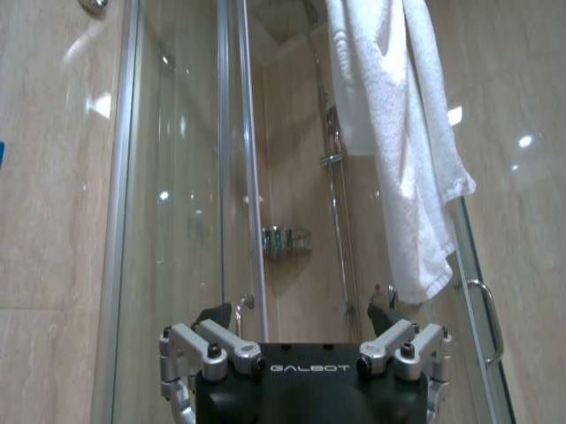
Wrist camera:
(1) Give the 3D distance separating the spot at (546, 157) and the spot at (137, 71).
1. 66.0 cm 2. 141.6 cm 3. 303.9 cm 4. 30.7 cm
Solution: 2.
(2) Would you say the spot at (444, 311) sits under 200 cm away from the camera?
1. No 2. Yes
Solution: 2.
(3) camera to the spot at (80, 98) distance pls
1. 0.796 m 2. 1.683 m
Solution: 1.
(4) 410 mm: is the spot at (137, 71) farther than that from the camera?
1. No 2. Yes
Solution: 2.
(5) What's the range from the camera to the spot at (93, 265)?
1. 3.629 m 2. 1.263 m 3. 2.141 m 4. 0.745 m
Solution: 4.
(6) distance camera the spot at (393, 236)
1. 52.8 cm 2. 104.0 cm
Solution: 1.
